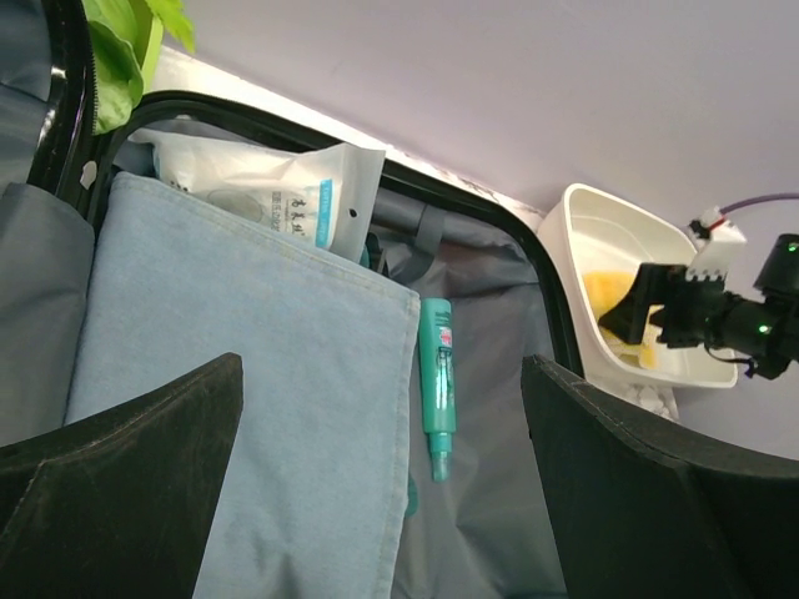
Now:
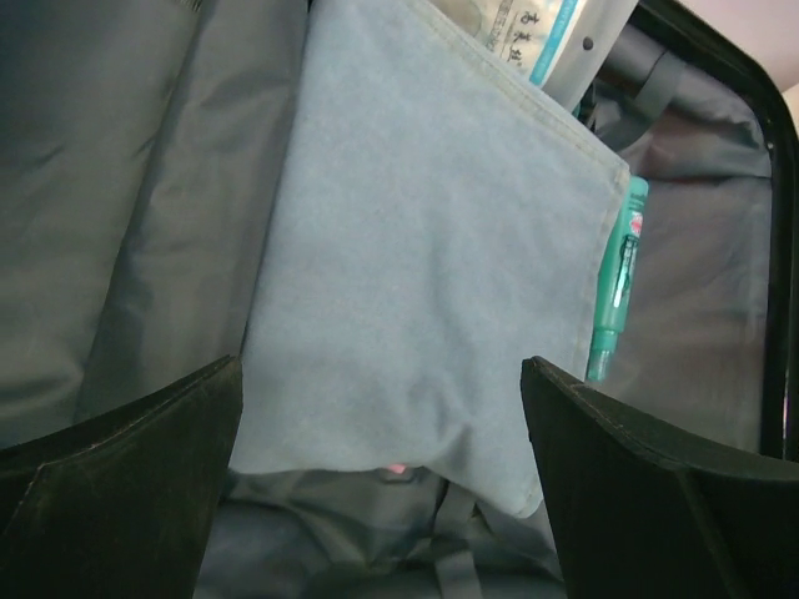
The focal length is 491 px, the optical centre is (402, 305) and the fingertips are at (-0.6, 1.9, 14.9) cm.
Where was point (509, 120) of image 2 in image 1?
[300, 279]
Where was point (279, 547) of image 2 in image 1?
out of view
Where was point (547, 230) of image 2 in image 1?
[348, 361]
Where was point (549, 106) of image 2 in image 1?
[335, 261]
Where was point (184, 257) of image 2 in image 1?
out of view
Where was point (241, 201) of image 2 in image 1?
[36, 397]
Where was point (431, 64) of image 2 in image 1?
[218, 249]
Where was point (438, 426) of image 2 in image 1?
[258, 560]
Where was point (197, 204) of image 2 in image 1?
out of view
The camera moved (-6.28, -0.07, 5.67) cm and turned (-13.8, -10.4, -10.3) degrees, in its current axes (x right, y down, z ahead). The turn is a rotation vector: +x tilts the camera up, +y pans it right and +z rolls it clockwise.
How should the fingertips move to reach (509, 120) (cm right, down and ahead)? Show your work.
In image 1: (300, 279)
Lens distortion: small
With the camera's turn undone = (300, 279) rotated by (13.8, 10.4, 10.3) degrees = (405, 148)
Shift in x = 405 - 509 = -104 px
Pixels from centre = 405 - 402 = 3 px
Depth = (focal length × move right - pixels from centre × move ahead) / shift = (491 × (-6.28) - 3 × 5.67) / (-104) = (-3083.48 - 17.01) / (-104) = -3100.49 / (-104) = 29.8 cm
Right of the camera = (x - centre x) × depth / focal length = (509 - 402) × 29.8 / 491 = 6.5 cm
Down from the camera = (y - centre y) × depth / focal length = (120 - 305) × 29.8 / 491 = -11.2 cm
Offset = (right, down, depth) - fingertips = (6.5, -11.2, 29.8) - (-0.6, 1.9, 14.9) = (7.1, -13.1, 14.9) cm
Between the fingers? no
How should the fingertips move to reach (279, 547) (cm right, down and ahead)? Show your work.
In image 1: out of view, so can't triangulate
Depth by eye ≈ 25.3 cm
Right of the camera ≈ -6.5 cm
Down from the camera ≈ 12.6 cm
Offset = (right, down, depth) - fingertips = (-6.5, 12.6, 25.3) - (-0.6, 1.9, 14.9) = (-5.9, 10.7, 10.4) cm
Between the fingers? no
